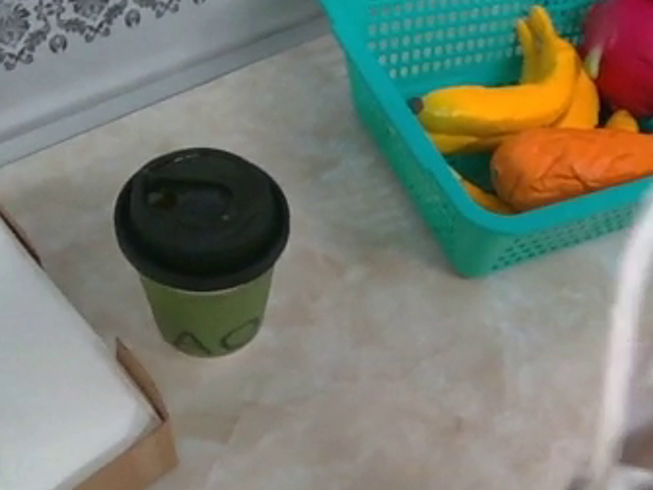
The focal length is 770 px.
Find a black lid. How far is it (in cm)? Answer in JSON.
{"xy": [203, 218], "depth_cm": 38.6}
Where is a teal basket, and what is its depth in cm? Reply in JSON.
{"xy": [422, 24], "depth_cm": 61.5}
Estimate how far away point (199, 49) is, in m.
0.636
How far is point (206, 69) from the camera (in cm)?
63.1
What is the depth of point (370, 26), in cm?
59.1
